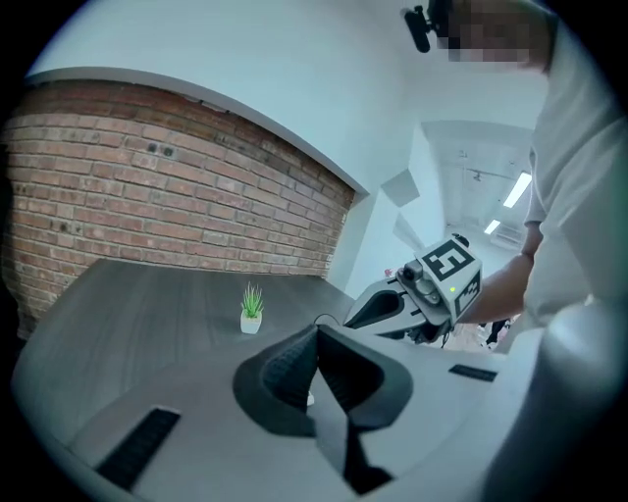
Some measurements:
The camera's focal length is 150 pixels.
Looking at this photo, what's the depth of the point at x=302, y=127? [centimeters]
52
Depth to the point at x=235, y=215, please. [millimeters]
600
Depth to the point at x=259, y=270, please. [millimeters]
755
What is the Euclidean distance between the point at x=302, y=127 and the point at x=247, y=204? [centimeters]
41
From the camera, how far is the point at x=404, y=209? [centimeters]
133
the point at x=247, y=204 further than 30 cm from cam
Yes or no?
yes
